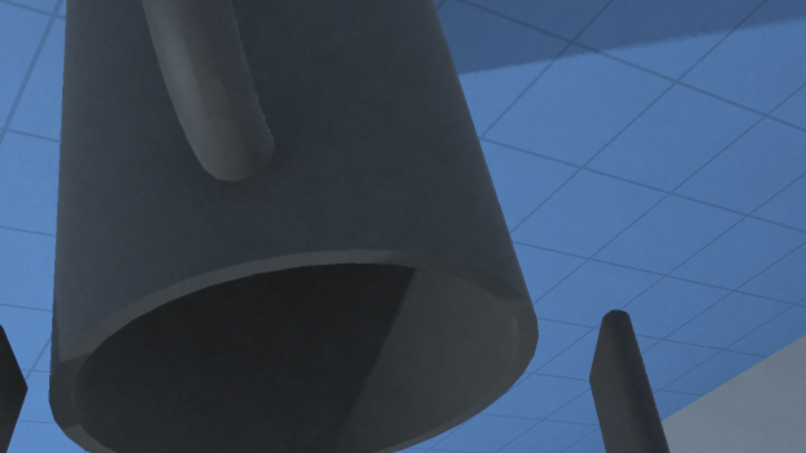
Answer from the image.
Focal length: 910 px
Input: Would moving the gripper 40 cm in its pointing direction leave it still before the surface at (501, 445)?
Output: No
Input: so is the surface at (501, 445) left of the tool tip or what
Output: No
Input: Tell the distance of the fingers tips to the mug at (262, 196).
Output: 3.4 cm
